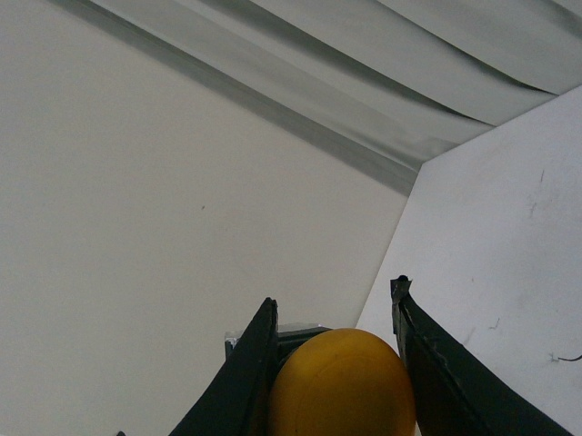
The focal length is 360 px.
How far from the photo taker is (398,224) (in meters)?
0.862

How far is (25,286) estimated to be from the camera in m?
0.722

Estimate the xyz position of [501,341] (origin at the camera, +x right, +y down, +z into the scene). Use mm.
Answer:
(248, 140, 423)

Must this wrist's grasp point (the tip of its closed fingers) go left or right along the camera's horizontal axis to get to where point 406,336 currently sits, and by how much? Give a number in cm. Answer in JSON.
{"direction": "right", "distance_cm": 2.0}

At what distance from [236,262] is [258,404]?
73.9 cm

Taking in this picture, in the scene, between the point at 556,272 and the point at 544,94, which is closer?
the point at 556,272

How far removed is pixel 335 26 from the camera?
0.529 meters

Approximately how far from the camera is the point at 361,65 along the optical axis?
592mm

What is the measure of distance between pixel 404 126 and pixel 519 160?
25.0 cm

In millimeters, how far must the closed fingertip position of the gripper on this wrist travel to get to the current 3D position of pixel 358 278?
769

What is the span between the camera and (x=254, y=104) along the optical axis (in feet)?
2.717

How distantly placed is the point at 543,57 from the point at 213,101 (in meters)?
0.613

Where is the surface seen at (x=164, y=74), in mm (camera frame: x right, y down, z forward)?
(-281, -325, 793)

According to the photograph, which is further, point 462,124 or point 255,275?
point 255,275

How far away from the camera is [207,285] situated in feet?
2.572

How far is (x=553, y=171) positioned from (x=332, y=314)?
0.520 meters

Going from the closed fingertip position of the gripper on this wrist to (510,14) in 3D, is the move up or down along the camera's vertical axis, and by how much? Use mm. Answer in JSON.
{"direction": "up", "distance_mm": 260}

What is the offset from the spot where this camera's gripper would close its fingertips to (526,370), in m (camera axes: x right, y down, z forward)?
(0.238, 0.133, 0.275)

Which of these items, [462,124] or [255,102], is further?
[255,102]

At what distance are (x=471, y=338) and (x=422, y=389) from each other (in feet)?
1.497

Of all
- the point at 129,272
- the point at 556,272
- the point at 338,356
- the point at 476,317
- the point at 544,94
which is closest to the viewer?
the point at 338,356

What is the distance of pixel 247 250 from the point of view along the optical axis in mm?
806

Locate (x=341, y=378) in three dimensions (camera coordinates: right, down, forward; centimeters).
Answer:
(1.0, 3.3, 7.6)

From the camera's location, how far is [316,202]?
842mm

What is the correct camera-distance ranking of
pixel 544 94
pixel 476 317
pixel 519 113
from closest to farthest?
1. pixel 476 317
2. pixel 544 94
3. pixel 519 113

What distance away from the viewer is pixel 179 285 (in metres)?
0.773

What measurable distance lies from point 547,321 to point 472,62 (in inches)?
13.76
